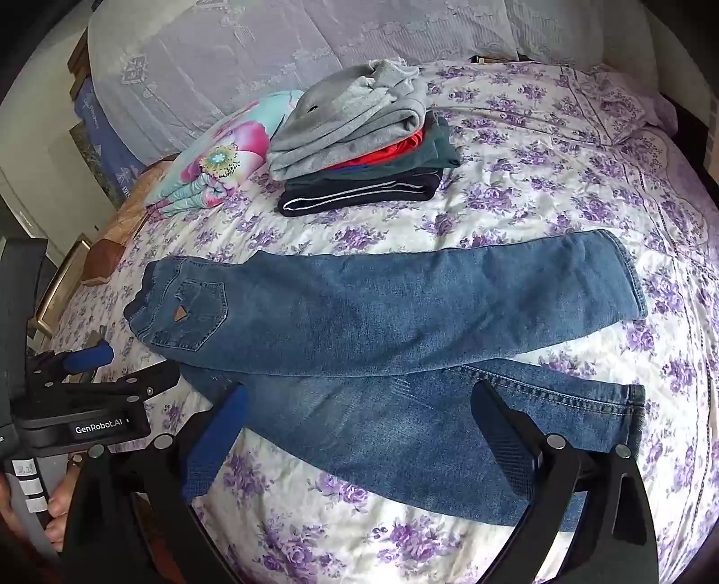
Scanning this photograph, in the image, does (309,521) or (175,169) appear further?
(175,169)

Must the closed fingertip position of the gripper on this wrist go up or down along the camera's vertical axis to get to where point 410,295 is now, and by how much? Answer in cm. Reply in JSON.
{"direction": "up", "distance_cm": 4.6}

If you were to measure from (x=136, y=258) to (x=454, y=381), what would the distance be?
77.5cm

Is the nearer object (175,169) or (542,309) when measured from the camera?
(542,309)

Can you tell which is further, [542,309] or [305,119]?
[305,119]

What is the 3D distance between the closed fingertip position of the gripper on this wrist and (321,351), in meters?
0.128

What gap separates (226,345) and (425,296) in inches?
8.72

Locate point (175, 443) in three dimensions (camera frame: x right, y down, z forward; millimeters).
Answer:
(-58, 43, 64)

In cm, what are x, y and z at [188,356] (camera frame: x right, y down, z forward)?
(-21.1, 6.2, 28.8)

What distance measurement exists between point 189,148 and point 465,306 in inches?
36.18

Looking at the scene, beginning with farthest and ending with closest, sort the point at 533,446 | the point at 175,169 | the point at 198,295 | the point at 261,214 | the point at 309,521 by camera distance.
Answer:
the point at 175,169 → the point at 261,214 → the point at 198,295 → the point at 309,521 → the point at 533,446

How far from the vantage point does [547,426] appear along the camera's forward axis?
15.9 cm

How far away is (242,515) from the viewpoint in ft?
0.589

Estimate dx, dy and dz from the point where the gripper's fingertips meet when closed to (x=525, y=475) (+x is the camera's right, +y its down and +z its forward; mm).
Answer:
(48, 14, -69)

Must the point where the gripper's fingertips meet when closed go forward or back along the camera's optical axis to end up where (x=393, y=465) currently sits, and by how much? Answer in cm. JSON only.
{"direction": "forward", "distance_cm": 5.3}

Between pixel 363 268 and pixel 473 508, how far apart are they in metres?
0.239

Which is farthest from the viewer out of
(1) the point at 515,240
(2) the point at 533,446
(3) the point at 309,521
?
(1) the point at 515,240

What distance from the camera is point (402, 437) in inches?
7.65

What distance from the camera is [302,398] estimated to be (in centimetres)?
23.2

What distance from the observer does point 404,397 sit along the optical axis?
0.214 metres

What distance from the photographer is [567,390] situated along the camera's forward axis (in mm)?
165

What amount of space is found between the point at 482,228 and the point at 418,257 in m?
0.091

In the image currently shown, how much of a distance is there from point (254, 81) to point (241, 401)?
94.0 cm

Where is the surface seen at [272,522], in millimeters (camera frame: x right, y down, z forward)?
(-74, 181, 171)

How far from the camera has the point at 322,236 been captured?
14.21 inches

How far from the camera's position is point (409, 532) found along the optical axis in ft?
0.501

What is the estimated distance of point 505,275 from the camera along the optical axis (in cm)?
24.2
